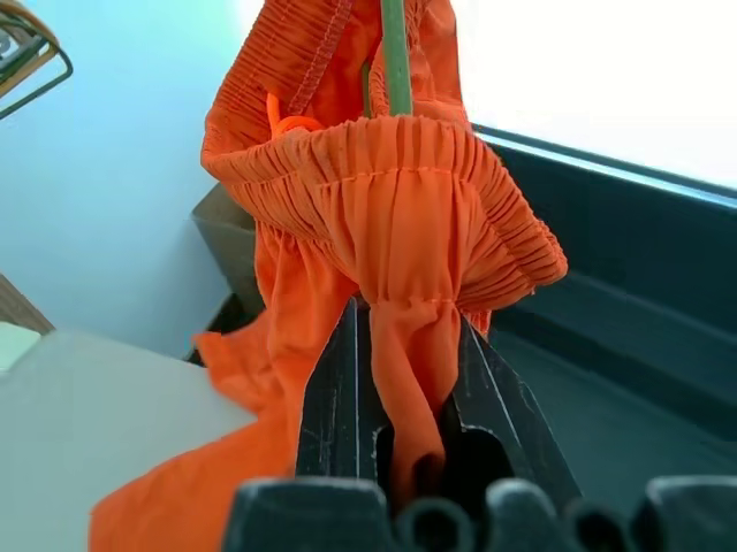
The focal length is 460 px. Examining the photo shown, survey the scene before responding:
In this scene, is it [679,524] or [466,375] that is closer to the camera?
[679,524]

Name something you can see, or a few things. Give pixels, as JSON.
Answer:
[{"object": "thin grey-green wire hanger", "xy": [396, 56]}]

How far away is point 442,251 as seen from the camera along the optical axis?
0.223 feet

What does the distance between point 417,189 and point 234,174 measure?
0.060 m

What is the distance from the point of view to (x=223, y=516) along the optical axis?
0.877 feet

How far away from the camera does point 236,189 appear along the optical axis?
0.387 feet

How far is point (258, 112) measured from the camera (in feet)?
0.523

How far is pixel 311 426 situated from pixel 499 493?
0.025 metres

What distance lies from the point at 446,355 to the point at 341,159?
3.4cm

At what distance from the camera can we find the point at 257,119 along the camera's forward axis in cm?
15.9

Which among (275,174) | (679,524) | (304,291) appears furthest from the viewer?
(304,291)

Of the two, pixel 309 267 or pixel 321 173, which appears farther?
pixel 309 267

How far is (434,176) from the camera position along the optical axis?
7.0cm

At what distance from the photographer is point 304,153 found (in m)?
0.075

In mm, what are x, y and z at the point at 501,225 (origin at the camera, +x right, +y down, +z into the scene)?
(26, -9, 84)

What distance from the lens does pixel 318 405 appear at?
6.4 centimetres

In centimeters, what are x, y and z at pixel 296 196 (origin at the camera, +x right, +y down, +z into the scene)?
(-1.3, -1.6, 9.2)

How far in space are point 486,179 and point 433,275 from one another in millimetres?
22
